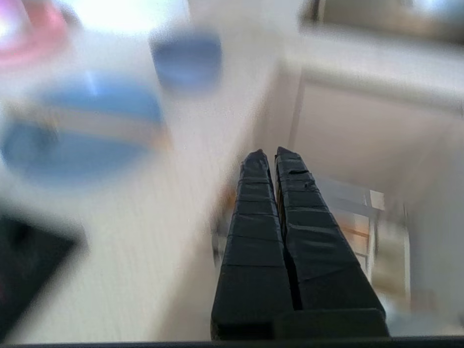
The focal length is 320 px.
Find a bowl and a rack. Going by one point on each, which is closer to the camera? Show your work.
Bowl: at (187, 58), depth ≈ 45.6 cm
Rack: at (361, 224), depth ≈ 65.8 cm
Depths: 45.6 < 65.8
Closer to the camera: bowl
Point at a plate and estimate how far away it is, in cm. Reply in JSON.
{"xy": [79, 135], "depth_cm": 40.9}
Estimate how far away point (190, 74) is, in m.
0.475
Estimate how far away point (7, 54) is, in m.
0.536
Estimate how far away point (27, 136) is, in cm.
40.3
